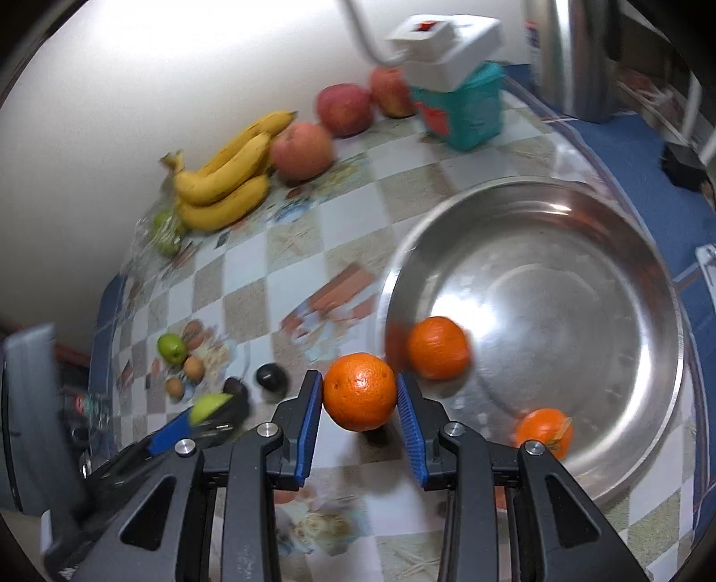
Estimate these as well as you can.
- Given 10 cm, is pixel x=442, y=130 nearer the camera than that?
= no
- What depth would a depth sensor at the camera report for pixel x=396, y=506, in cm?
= 15.6
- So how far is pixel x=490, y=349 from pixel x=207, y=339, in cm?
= 28.6
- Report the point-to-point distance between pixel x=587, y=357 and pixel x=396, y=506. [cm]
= 17.0
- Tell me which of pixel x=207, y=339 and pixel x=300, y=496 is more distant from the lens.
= pixel x=207, y=339
